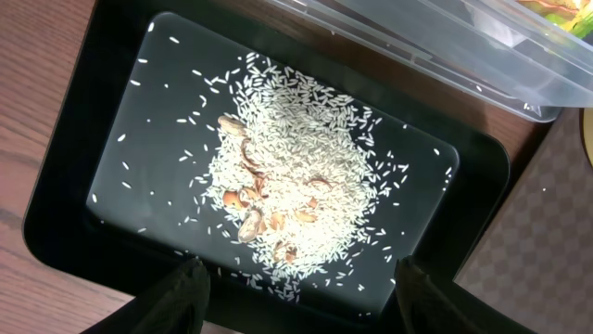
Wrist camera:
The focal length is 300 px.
[INFO] the black tray located at column 83, row 249 lateral offset: left by 14.8 cm
[INFO] the black tray located at column 83, row 249 depth from viewpoint: 20.6 cm
